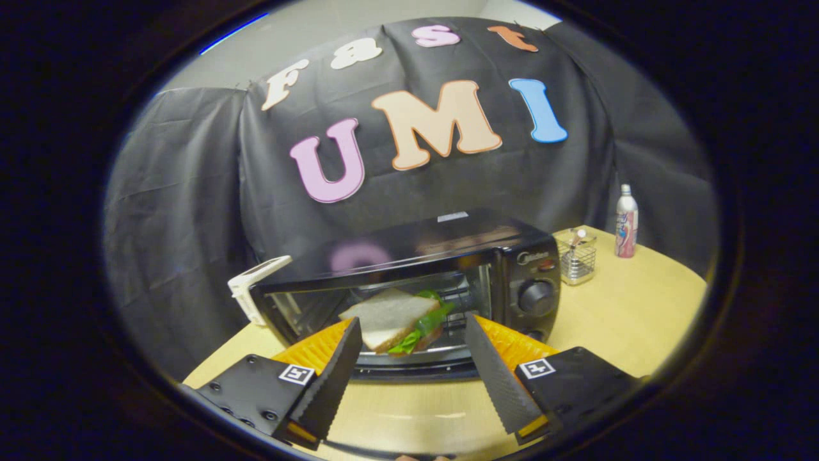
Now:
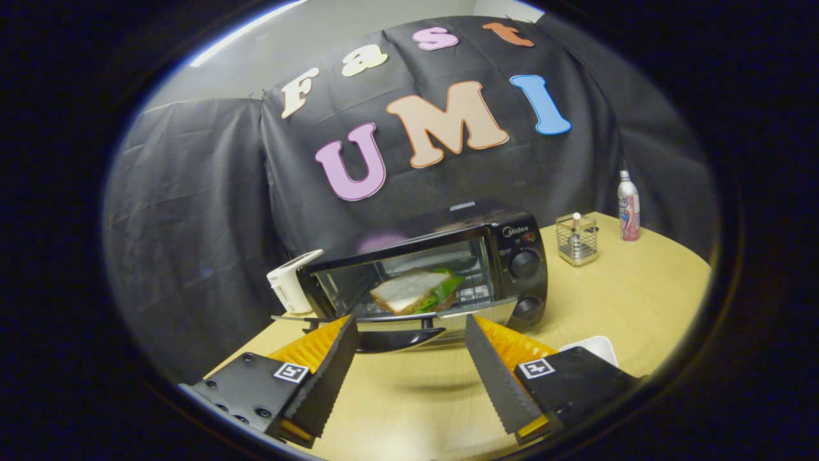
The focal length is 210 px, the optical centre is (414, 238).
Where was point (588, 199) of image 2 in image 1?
[579, 212]
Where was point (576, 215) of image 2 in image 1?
[579, 232]
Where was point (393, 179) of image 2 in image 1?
[371, 181]
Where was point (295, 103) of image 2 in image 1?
[278, 95]
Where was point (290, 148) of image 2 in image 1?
[266, 143]
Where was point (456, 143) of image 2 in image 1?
[444, 145]
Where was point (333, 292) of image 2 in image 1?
[294, 314]
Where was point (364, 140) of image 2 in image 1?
[344, 137]
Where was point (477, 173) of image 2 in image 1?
[465, 179]
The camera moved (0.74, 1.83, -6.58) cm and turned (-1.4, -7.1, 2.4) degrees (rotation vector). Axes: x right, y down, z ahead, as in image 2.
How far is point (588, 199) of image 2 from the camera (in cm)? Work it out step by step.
In image 1: (579, 212)
Lens distortion: too large to triangulate
Depth ≈ 56.4 cm
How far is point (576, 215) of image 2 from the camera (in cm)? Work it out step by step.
In image 1: (579, 232)
Lens distortion: too large to triangulate
Depth ≈ 29.5 cm
